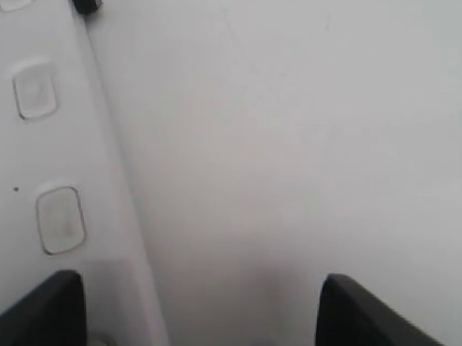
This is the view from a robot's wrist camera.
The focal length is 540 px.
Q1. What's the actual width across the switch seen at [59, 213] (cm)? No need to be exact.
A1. Best guess: 1 cm.

